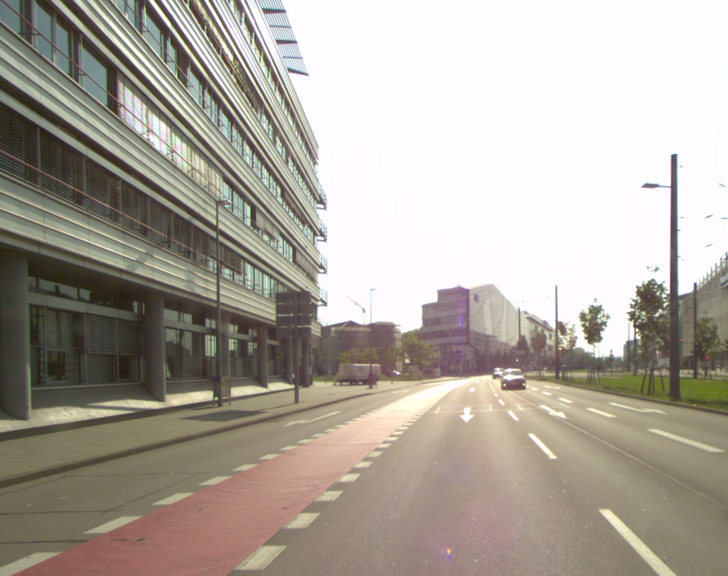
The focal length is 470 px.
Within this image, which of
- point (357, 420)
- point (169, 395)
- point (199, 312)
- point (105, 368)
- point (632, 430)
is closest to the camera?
point (632, 430)

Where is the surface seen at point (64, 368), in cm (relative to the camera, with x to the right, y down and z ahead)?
(-828, 248, 1537)

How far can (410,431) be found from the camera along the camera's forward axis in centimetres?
1255

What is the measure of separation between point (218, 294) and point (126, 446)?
10829mm

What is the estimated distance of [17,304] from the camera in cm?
1299

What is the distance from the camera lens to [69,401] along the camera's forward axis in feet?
48.5

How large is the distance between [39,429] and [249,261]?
1510 cm

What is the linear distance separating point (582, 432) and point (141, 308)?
16188mm

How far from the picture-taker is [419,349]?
66.7m

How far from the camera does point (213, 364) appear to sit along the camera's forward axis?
24855 millimetres

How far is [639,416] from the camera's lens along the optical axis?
12.5 m

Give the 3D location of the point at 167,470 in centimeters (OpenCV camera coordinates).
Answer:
(-350, 339, 916)

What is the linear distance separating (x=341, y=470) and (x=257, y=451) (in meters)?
3.27

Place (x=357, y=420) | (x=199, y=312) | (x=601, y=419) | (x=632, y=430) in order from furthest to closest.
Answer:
(x=199, y=312)
(x=357, y=420)
(x=601, y=419)
(x=632, y=430)

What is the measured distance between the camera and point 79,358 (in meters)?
16.0

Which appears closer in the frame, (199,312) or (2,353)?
(2,353)

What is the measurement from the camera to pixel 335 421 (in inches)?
639

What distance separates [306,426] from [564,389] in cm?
2016

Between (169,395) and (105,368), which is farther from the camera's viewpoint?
(169,395)

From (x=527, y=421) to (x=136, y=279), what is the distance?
13075mm

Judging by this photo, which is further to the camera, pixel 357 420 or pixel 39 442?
pixel 357 420

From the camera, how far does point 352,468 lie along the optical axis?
26.8 ft

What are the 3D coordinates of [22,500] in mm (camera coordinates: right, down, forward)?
(-4857, 3149, 7618)
